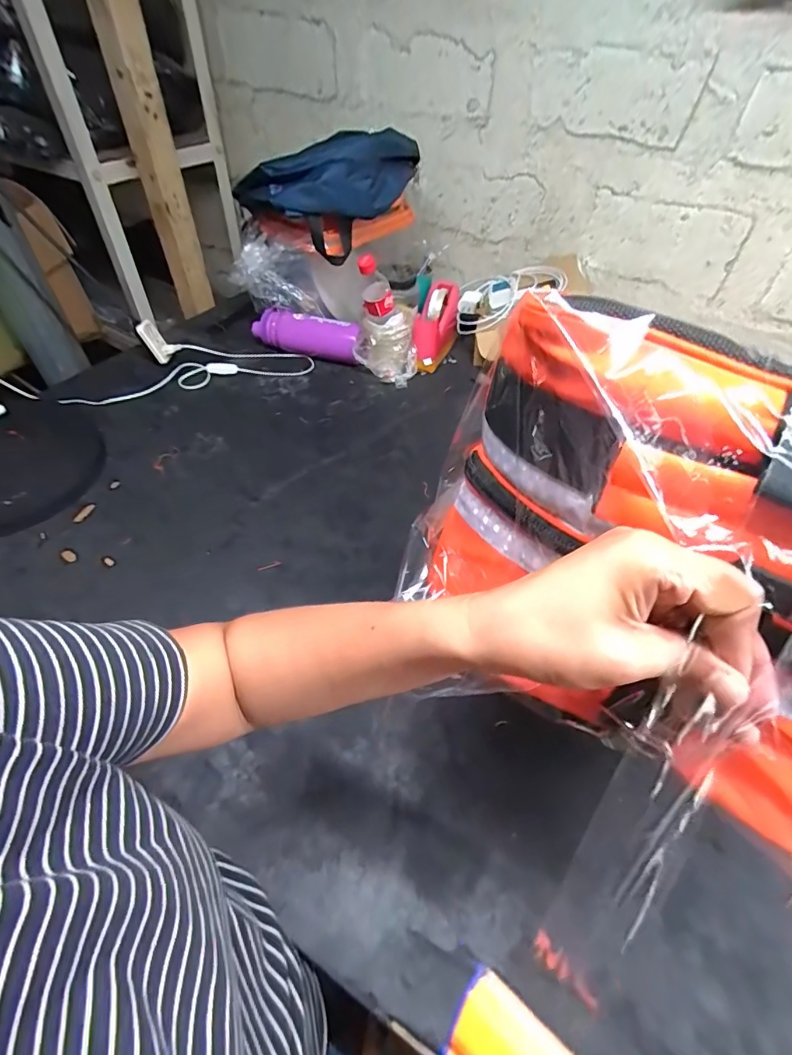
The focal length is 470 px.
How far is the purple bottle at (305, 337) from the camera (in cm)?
97.7
